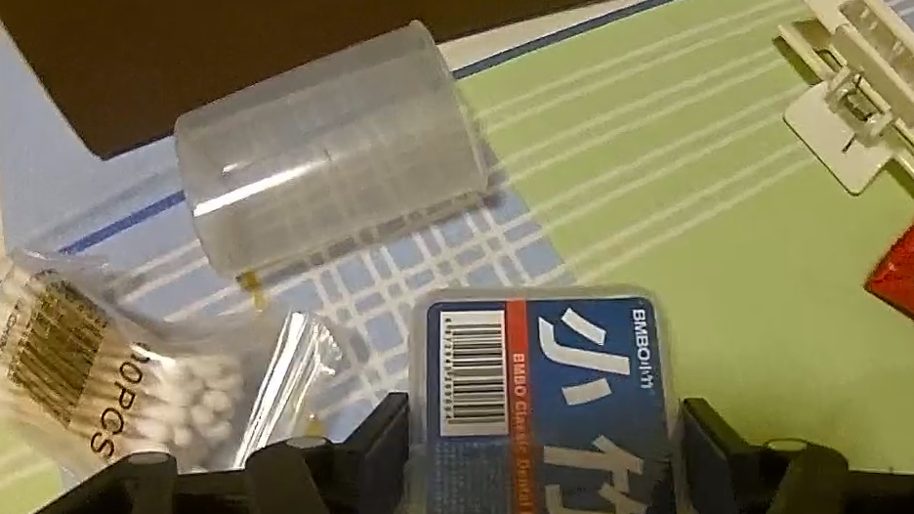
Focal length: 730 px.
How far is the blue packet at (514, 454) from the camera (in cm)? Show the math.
True size ~ 4.7 cm
Endpoints: (424, 460), (672, 445)
Size in the image = sqrt((672 - 424)**2 + (460 - 445)**2) = 248 px
Depth = focal length * true size / size in the image = 730 * 4.7 / 248 = 13.8 cm
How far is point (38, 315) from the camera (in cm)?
14.2
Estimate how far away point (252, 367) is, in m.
0.15
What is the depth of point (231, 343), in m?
0.16
